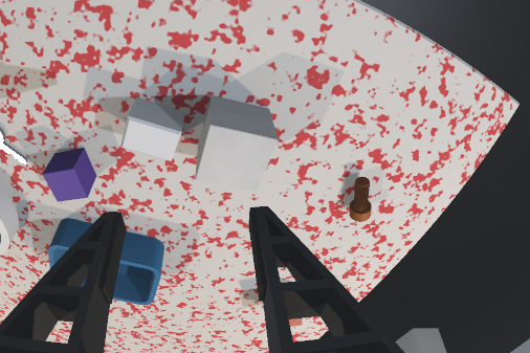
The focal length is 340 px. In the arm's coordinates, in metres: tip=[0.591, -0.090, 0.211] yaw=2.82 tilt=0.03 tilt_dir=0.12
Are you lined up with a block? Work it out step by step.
Block: pixel (235, 144)
Going straight down, the gripper lands at: (200, 75)
Offset right in the image: about 0.019 m
Offset up in the image: about -0.026 m
Image right, in the arm's axes = (cos(yaw), sin(yaw)) = (cos(2.82), sin(2.82)) = (-0.949, 0.316)
Image up, in the arm's axes = (-sin(yaw), cos(yaw)) = (-0.316, -0.949)
Move = offset right * image right + offset up * image up = 0.019 * (-0.949, 0.316) + (-0.026) * (-0.316, -0.949) = (-0.010, 0.031) m
Target = tip + move = (0.591, -0.090) + (-0.010, 0.031) = (0.581, -0.059) m
Distance to move = sqrt((-0.010)^2 + 0.031^2) = 0.033 m
Lined up (within 0.02 m)? 0.033 >= 0.02, so no
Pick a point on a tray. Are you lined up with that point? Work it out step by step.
Tray: pixel (132, 255)
Going straight down, the gripper lands at: (200, 75)
Offset right in the image: about -0.063 m
Offset up in the image: about -0.142 m
Image right, in the arm's axes = (cos(yaw), sin(yaw)) = (cos(2.82), sin(2.82)) = (-0.949, 0.316)
Image up, in the arm's axes = (-sin(yaw), cos(yaw)) = (-0.316, -0.949)
Move = offset right * image right + offset up * image up = -0.063 * (-0.949, 0.316) + (-0.142) * (-0.316, -0.949) = (0.105, 0.115) m
Target = tip + move = (0.591, -0.090) + (0.105, 0.115) = (0.696, 0.025) m
Distance to move = sqrt(0.105^2 + 0.115^2) = 0.156 m
Lined up (within 0.02 m)? 0.156 >= 0.02, so no
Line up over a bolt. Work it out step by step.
Bolt: pixel (360, 201)
Going straight down, the gripper lands at: (200, 75)
Offset right in the image: about 0.122 m
Offset up in the image: about -0.095 m
Image right, in the arm's axes = (cos(yaw), sin(yaw)) = (cos(2.82), sin(2.82)) = (-0.949, 0.316)
Image up, in the arm's axes = (-sin(yaw), cos(yaw)) = (-0.316, -0.949)
Move = offset right * image right + offset up * image up = 0.122 * (-0.949, 0.316) + (-0.095) * (-0.316, -0.949) = (-0.086, 0.129) m
Target = tip + move = (0.591, -0.090) + (-0.086, 0.129) = (0.505, 0.039) m
Distance to move = sqrt((-0.086)^2 + 0.129^2) = 0.155 m
Lined up before the move (within 0.02 m)? 0.155 >= 0.02, so no
